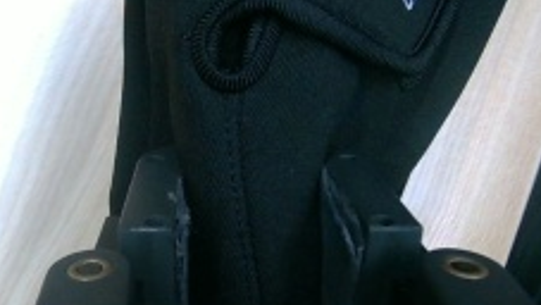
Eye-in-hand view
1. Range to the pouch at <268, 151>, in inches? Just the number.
3.7
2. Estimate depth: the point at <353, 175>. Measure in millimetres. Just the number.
97
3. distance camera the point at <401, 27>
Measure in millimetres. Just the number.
103
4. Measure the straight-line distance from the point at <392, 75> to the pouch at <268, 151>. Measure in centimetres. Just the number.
3.1
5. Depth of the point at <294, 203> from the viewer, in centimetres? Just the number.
9.7
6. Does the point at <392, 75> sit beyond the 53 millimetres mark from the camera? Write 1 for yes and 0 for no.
1
